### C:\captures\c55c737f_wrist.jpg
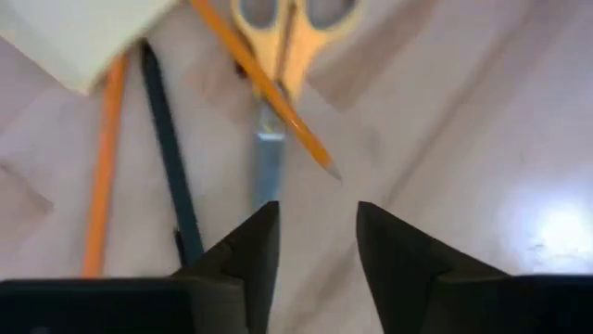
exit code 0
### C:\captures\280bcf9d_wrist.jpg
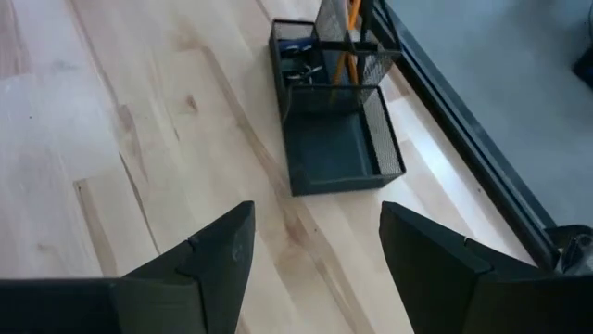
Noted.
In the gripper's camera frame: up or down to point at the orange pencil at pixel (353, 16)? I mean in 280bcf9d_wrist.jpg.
up
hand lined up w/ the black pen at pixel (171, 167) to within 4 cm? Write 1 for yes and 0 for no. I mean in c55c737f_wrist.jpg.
0
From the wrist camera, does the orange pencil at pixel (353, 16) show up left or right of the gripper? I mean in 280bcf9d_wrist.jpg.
right
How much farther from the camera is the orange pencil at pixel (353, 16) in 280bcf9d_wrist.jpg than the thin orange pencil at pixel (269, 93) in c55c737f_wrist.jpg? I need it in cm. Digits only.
13.6
